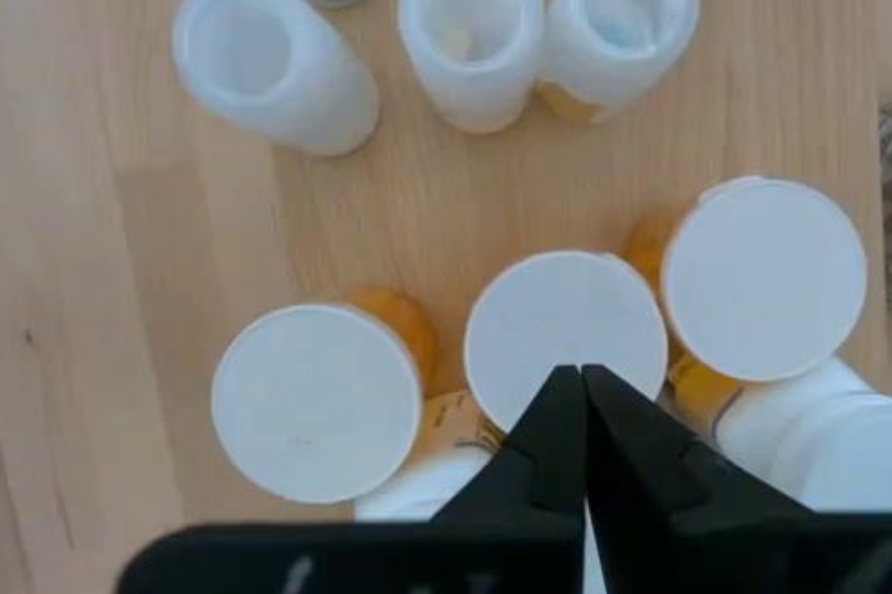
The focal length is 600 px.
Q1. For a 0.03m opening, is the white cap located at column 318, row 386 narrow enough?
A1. No.

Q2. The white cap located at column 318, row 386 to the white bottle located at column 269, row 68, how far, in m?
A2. 0.071

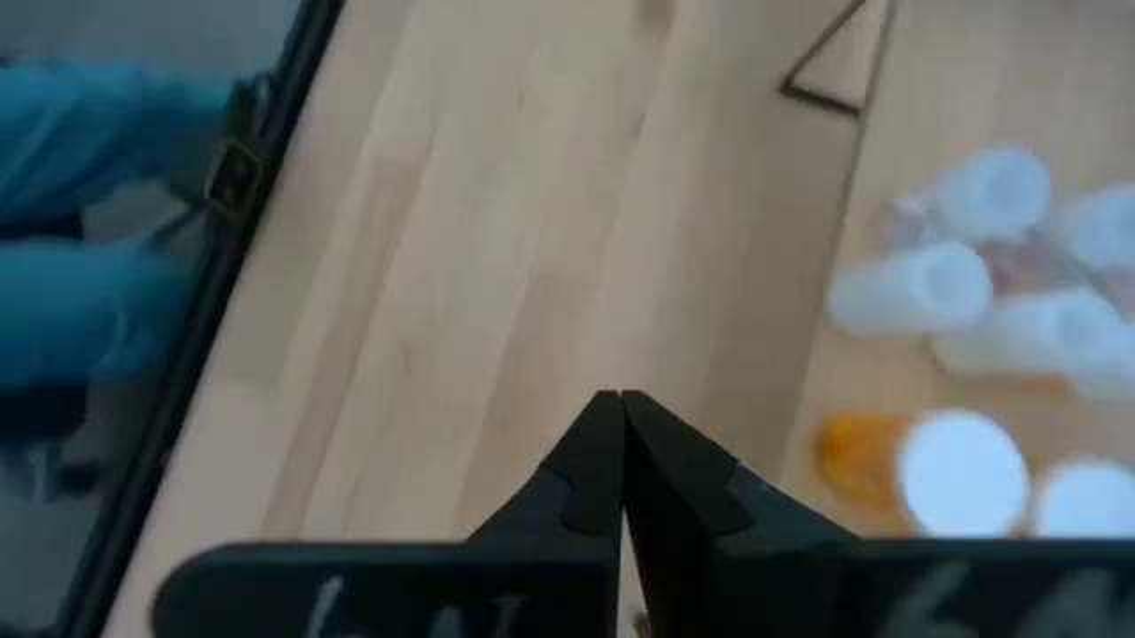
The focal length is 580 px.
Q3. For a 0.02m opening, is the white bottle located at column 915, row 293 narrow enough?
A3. No.

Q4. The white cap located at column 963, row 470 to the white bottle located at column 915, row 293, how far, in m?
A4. 0.064

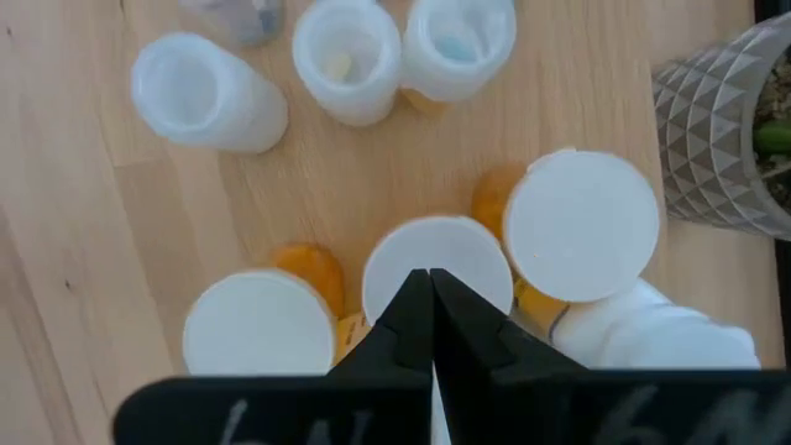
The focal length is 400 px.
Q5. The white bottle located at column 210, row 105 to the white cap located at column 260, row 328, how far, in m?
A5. 0.068

